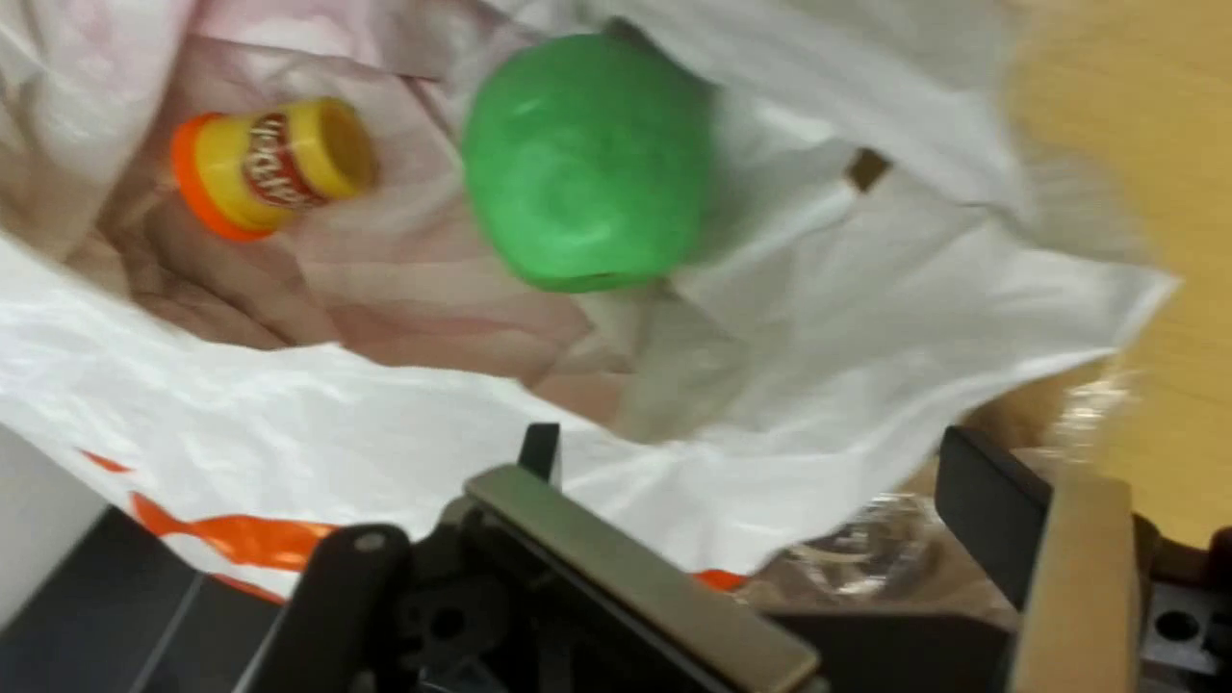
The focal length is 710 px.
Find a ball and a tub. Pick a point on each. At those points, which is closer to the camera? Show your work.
Ball: at (587, 164), depth ~ 19.3 cm
Tub: at (275, 169), depth ~ 25.5 cm
Depths: 19.3 < 25.5
Answer: ball
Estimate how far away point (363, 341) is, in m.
0.339
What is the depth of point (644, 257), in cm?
21.2
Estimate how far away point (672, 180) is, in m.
0.200
